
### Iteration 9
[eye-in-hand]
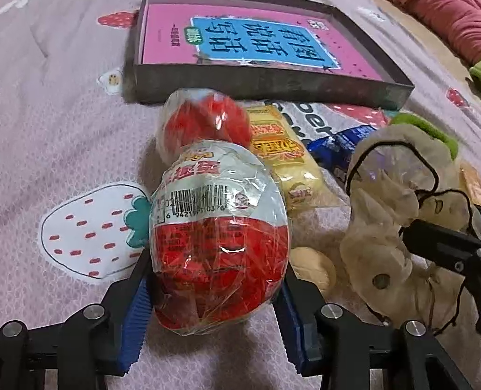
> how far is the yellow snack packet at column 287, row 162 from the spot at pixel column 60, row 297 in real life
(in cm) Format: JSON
{"answer_cm": 14.3}
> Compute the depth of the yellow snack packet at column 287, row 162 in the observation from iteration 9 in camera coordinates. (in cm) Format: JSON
{"answer_cm": 16.4}
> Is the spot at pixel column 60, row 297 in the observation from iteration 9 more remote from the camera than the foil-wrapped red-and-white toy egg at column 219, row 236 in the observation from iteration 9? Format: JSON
{"answer": true}

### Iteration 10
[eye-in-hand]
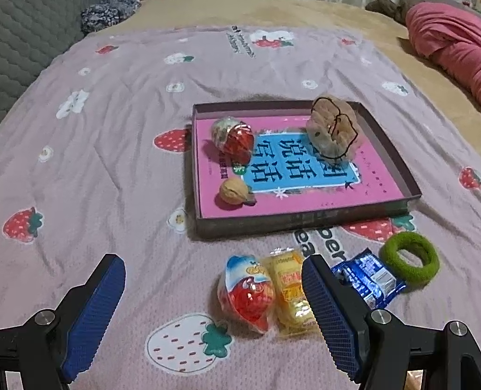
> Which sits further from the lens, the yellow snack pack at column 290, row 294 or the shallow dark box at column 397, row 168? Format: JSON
{"answer": "shallow dark box"}

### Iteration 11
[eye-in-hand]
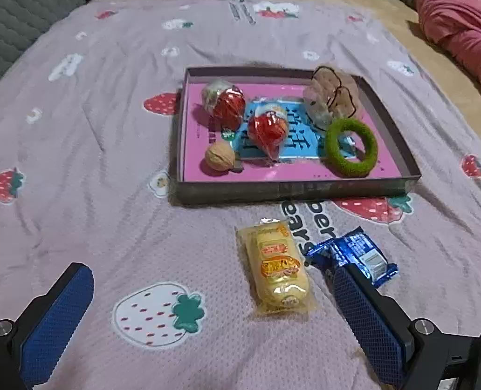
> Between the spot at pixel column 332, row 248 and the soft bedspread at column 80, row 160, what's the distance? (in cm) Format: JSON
{"answer_cm": 30.8}
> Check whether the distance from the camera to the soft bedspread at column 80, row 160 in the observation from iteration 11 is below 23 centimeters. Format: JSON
{"answer": false}
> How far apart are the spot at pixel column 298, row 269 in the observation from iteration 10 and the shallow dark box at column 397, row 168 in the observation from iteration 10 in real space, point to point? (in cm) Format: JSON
{"answer_cm": 24.9}
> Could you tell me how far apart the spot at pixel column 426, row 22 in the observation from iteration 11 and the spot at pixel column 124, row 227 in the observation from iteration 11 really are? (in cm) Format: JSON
{"answer_cm": 108.0}
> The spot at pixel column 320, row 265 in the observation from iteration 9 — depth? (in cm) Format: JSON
{"answer_cm": 14.1}
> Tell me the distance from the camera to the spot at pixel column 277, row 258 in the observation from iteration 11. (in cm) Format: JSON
{"answer_cm": 24.5}
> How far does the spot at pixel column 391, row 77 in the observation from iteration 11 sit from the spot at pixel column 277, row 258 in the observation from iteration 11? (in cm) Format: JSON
{"answer_cm": 48.6}
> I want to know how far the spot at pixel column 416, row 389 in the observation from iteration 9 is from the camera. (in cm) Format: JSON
{"answer_cm": 4.6}
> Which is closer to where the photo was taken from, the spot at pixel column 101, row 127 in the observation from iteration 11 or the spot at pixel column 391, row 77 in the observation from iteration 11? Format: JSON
{"answer": "spot at pixel column 101, row 127 in the observation from iteration 11"}
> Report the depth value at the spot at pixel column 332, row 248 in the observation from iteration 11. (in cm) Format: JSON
{"answer_cm": 26.4}
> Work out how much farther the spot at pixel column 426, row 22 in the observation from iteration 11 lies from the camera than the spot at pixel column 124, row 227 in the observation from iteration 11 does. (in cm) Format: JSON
{"answer_cm": 43.0}
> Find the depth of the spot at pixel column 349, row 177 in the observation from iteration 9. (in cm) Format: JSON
{"answer_cm": 13.5}
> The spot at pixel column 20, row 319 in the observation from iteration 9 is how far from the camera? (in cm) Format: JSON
{"answer_cm": 10.3}
